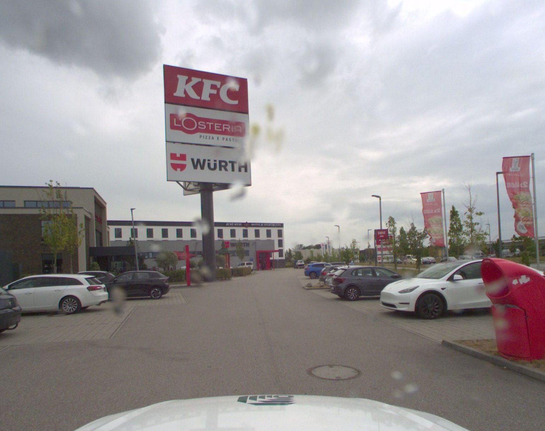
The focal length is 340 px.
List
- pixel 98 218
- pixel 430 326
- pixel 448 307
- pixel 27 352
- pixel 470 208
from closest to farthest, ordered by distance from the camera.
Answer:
pixel 27 352, pixel 430 326, pixel 448 307, pixel 470 208, pixel 98 218

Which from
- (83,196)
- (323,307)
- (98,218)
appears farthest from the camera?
(98,218)

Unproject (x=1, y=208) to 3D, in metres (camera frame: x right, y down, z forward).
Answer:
(-22.82, -0.50, 28.55)

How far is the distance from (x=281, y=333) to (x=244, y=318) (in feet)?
8.64

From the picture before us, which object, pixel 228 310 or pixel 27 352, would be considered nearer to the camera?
pixel 27 352

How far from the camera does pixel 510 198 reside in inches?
676

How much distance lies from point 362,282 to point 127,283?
37.9 feet

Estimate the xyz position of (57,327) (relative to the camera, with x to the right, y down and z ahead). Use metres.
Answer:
(-6.03, 3.08, 9.10)

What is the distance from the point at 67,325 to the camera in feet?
30.7

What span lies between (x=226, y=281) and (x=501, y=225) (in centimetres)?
2220

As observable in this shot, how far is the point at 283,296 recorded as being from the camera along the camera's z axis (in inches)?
686

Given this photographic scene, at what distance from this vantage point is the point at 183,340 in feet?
23.1

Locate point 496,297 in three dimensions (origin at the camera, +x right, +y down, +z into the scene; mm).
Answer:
(3353, 1225, 5156)

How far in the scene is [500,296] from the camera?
5.12m

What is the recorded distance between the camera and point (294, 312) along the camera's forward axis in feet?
36.3

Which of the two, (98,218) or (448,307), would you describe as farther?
(98,218)

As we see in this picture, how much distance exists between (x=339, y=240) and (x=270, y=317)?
3557 centimetres

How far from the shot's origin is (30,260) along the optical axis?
28.5m

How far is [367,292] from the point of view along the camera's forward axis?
1445 cm

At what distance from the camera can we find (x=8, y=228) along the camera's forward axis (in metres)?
28.4

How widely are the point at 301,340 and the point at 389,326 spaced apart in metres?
2.61

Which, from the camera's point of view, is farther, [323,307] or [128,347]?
[323,307]

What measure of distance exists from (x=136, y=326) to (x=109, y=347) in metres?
2.59
